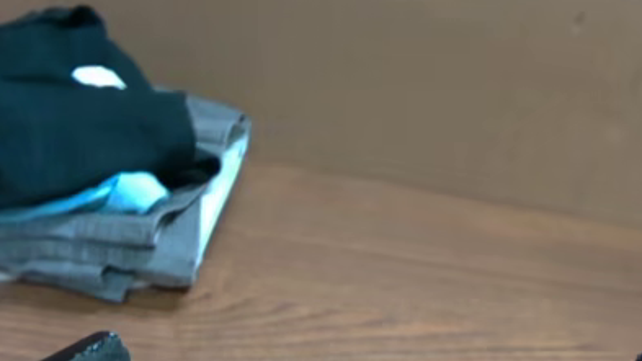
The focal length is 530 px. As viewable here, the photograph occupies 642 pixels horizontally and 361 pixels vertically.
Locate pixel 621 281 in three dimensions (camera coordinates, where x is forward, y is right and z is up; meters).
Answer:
(0.547, 0.330, -0.112)

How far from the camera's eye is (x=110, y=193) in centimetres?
35.8

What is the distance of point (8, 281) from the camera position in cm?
39.7

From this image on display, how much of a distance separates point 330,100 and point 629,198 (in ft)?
1.360

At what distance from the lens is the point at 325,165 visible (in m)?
0.647

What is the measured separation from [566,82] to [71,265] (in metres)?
0.524

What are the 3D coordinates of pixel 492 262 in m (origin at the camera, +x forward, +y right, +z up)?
(0.534, 0.178, -0.085)

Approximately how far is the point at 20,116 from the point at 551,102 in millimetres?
521

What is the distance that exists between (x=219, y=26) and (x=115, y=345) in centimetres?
51.4

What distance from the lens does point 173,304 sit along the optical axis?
0.404 meters

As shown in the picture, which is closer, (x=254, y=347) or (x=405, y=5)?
(x=254, y=347)

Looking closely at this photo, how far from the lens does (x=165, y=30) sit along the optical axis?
574 mm

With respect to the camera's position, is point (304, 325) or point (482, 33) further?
point (482, 33)

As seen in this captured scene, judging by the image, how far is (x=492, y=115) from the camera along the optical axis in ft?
1.991

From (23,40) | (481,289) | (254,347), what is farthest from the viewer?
(481,289)

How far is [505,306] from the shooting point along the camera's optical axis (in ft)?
1.548

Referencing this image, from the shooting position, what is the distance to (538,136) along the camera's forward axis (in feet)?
2.029

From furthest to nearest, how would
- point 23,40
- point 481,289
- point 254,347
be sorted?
point 481,289
point 23,40
point 254,347

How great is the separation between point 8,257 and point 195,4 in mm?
311

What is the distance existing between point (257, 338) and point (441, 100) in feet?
1.147

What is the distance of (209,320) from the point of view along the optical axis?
396 mm

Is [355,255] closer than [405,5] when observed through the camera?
Yes

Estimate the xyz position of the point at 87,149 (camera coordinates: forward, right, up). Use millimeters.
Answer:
(358, -147, 20)
